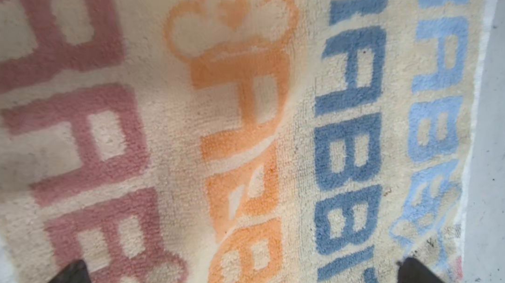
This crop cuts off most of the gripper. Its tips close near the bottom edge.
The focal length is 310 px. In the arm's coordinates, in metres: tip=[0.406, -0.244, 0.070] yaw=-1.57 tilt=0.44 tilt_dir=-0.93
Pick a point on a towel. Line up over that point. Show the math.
Towel: pixel (199, 104)
Where the gripper would land: (201, 196)
Gap right in the picture ≈ 0.000 m
Gap up in the picture ≈ 0.041 m
Picture right, in the arm's axes = (cos(yaw), sin(yaw)) = (cos(-1.57), sin(-1.57)) = (0.001, -1.000)
Picture up, in the arm's axes = (-sin(yaw), cos(yaw)) = (1.000, 0.001)
Move = gap right × picture right + gap up × picture up = 0.000 × (0.001, -1.000) + 0.041 × (1.000, 0.001) = (0.041, 0.000) m
New position = tip + move = (0.406, -0.244) + (0.041, 0.000) = (0.447, -0.244) m
Distance to move = √(0.041² + 0.000²) = 0.041 m
Lined up to begin with (within 0.02 m)? 0.041 ≥ 0.02, so no
